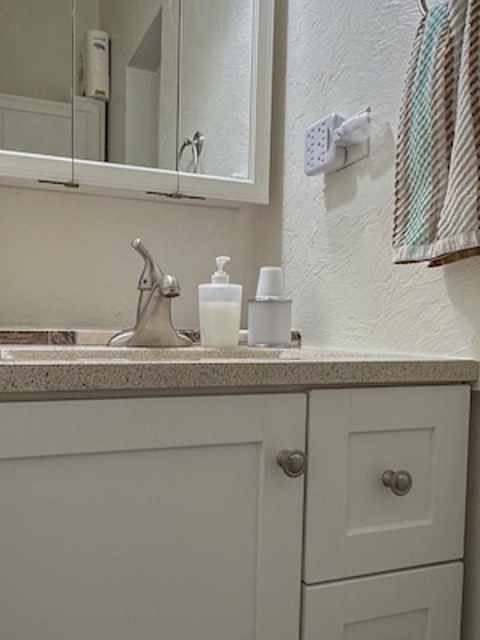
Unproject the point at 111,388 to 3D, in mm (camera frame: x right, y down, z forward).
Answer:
(-135, 73, 569)

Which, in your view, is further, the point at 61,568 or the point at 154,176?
the point at 154,176

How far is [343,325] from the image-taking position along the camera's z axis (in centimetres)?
111

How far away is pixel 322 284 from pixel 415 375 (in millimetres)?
470

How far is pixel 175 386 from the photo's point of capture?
0.60 m

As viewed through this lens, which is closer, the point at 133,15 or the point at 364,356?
the point at 364,356

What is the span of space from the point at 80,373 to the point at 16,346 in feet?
1.90

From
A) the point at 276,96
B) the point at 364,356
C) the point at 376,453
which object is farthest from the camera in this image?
the point at 276,96

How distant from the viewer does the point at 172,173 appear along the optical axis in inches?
49.3

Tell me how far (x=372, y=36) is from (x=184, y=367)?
77cm

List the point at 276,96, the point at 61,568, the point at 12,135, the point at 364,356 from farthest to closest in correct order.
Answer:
the point at 276,96 > the point at 12,135 > the point at 364,356 > the point at 61,568

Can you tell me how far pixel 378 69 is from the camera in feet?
3.43

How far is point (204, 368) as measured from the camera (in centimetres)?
61

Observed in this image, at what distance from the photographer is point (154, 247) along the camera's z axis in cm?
128

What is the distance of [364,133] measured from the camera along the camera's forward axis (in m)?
1.06

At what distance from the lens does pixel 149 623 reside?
589 millimetres

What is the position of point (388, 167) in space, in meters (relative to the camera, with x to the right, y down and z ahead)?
(0.24, -0.25, 1.01)

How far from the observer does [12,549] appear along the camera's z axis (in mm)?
530

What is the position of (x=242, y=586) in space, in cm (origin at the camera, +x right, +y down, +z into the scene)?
(0, 32, 64)

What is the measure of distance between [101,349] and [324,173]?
0.57 m

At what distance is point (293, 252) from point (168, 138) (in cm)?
37

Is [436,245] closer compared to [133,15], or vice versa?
[436,245]

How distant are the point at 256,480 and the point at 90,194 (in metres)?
0.80
